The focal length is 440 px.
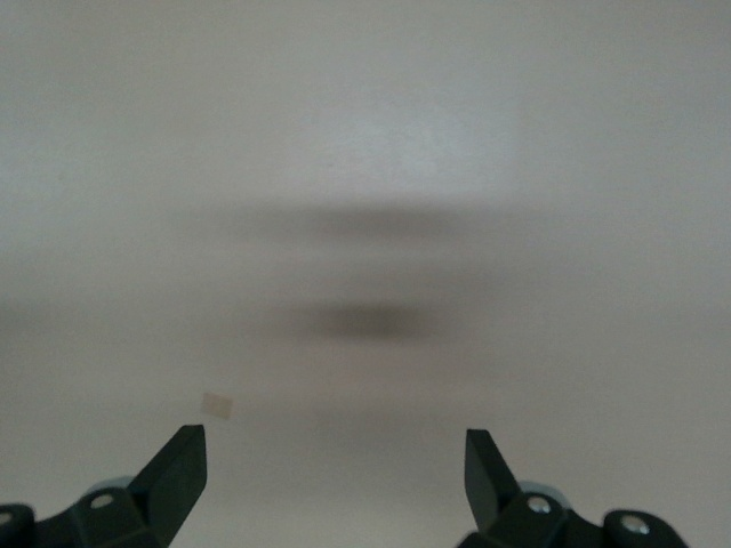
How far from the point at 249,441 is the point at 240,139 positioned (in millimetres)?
291

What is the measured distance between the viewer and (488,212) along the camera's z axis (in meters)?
0.384

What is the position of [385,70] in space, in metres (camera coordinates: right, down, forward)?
(0.014, -0.171, 0.366)

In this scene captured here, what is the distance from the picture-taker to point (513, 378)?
0.412m

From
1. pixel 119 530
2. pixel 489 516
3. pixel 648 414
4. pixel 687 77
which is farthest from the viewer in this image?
pixel 648 414

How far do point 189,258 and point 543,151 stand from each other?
328 millimetres

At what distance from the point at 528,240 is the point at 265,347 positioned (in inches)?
10.25

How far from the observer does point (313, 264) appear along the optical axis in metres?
0.403

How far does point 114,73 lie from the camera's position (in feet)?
1.246

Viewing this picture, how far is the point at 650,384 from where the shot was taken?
0.405 metres

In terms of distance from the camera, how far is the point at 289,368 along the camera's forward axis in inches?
16.70

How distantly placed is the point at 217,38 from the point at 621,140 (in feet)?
1.146

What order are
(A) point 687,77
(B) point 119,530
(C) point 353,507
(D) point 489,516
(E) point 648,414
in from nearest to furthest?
1. (B) point 119,530
2. (D) point 489,516
3. (A) point 687,77
4. (E) point 648,414
5. (C) point 353,507

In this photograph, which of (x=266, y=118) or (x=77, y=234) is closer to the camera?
(x=266, y=118)

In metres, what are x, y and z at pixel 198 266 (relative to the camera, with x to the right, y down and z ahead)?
(-0.158, -0.009, 0.410)

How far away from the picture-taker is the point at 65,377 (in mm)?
442

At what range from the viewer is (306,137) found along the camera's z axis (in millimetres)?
381

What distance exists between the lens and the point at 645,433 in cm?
41.4

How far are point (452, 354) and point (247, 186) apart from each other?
0.791 feet

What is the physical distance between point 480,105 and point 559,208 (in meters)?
0.110

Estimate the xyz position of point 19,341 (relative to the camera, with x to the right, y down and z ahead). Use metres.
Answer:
(-0.349, 0.066, 0.438)

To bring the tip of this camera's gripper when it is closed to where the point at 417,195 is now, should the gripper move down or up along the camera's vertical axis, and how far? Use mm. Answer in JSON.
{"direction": "up", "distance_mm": 129}

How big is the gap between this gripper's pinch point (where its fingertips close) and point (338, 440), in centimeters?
29.2

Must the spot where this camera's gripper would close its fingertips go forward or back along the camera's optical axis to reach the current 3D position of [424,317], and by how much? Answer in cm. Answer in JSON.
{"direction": "forward", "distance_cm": 24.2}

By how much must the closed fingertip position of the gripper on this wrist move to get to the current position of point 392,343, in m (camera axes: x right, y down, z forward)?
(0.033, 0.003, 0.249)

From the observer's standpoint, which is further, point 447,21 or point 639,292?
point 639,292

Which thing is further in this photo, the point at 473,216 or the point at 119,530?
the point at 473,216
